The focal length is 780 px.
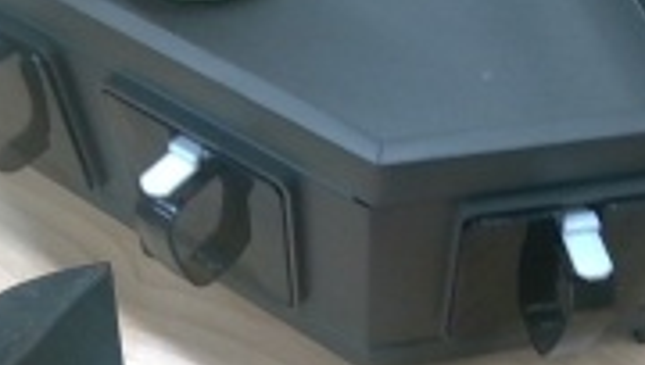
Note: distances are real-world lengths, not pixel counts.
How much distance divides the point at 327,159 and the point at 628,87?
0.11 metres

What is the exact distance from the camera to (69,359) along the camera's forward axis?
0.275 ft

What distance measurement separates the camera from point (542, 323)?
0.27 meters

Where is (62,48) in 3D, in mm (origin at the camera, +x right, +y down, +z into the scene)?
(-88, -45, 283)

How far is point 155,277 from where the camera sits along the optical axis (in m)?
0.35

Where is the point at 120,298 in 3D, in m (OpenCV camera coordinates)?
(-0.086, 0.051, 0.344)

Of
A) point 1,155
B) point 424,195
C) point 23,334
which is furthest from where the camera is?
point 1,155

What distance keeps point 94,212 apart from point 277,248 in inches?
5.49

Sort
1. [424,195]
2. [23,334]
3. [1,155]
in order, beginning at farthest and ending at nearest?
[1,155]
[424,195]
[23,334]

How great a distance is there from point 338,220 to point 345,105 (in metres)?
0.04

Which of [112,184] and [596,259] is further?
[112,184]

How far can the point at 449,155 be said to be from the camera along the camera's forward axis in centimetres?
21.3

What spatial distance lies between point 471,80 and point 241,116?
0.08 meters

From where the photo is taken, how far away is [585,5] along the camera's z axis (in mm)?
286

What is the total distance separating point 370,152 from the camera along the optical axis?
214 millimetres

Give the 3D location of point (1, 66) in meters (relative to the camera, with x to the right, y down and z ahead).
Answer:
(-0.116, -0.042, 0.306)

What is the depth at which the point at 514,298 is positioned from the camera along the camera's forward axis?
27.2 cm

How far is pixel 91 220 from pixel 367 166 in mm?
199

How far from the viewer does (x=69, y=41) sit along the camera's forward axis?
0.28 m

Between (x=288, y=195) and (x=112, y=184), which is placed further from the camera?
(x=112, y=184)

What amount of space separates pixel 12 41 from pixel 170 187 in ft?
0.29

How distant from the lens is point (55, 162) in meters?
0.35

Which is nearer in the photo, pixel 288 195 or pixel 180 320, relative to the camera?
pixel 288 195
